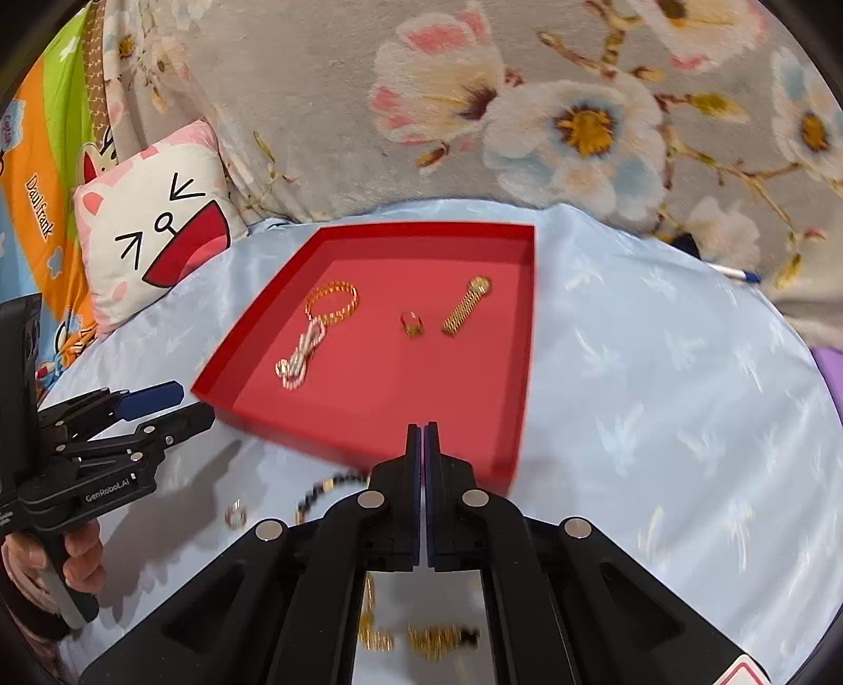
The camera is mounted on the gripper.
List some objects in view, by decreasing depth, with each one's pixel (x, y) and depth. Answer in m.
1. gold ring: [329, 320], 0.303 m
2. gold ring: [412, 324], 0.280 m
3. red tray: [389, 367], 0.262 m
4. black beaded bracelet: [303, 507], 0.185 m
5. silver ring: [235, 516], 0.184 m

